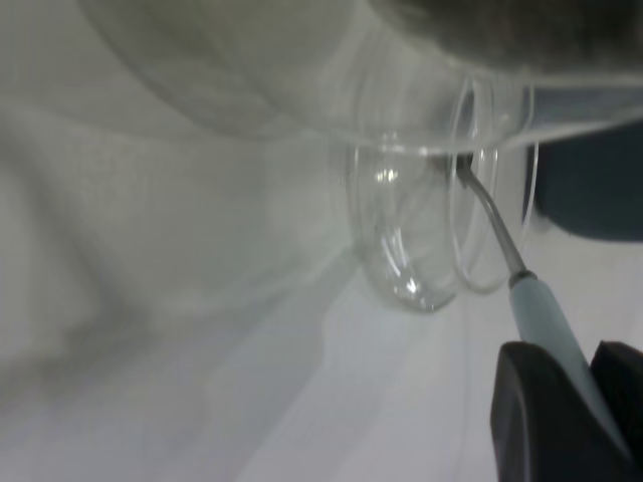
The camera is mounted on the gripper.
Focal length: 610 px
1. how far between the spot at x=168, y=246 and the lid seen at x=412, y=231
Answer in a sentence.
Measured point to point, the spot at x=168, y=246 and the lid seen at x=412, y=231 are 0.099 m apart.
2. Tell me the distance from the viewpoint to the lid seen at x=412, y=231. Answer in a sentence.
Looking through the camera, the lid seen at x=412, y=231 is about 0.197 m away.
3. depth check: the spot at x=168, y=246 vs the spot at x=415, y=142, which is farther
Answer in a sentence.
Of the spot at x=168, y=246 and the spot at x=415, y=142, the camera is farther from the spot at x=415, y=142.
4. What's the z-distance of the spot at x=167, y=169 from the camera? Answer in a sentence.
The camera is separated from the spot at x=167, y=169 by 0.114 m.
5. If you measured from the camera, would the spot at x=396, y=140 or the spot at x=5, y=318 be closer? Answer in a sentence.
Of the spot at x=396, y=140 and the spot at x=5, y=318, the shallower in depth is the spot at x=5, y=318.
